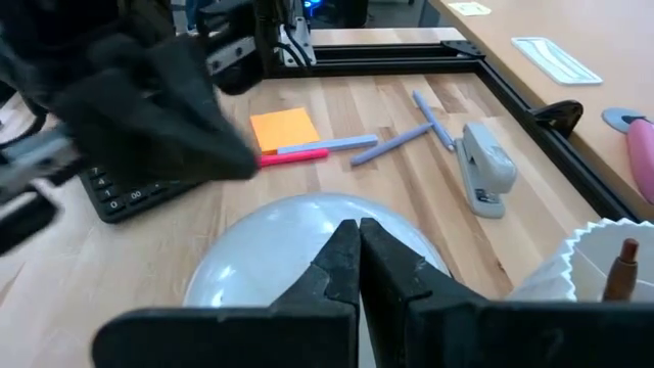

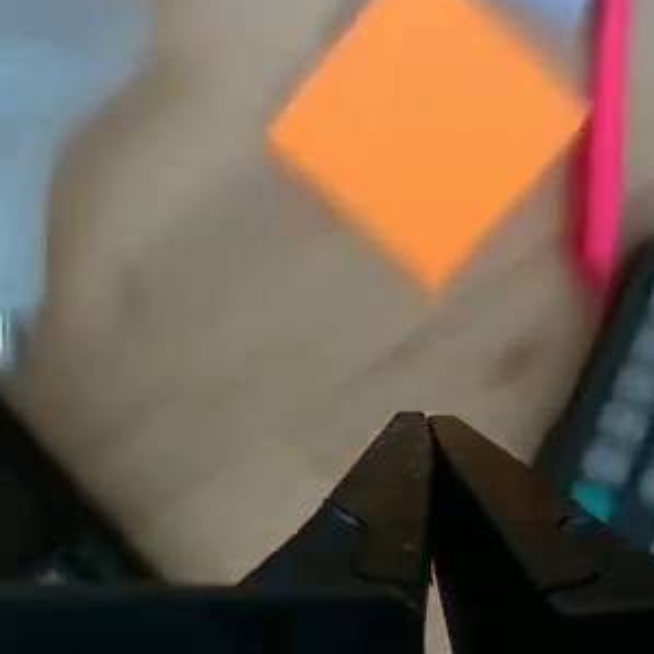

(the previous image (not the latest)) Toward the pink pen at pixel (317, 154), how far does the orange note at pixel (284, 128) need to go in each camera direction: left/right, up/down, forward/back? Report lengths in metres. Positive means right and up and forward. +0.036, -0.029, -0.023
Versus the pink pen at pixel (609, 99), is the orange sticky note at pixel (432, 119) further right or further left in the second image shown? left
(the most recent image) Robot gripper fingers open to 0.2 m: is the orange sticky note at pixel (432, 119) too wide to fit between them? No.
